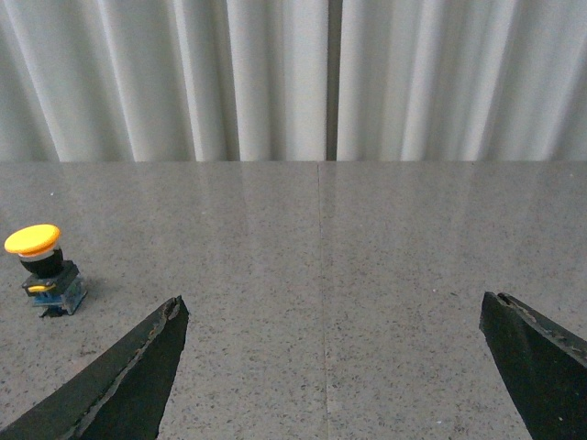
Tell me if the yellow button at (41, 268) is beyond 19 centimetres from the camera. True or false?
true
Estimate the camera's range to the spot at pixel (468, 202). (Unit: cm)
Maybe 50.7 centimetres.
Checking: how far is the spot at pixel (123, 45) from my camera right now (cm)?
I'd estimate 56.4 centimetres.
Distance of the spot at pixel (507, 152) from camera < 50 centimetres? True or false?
false
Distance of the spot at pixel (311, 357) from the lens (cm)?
Close to 27.8 centimetres.
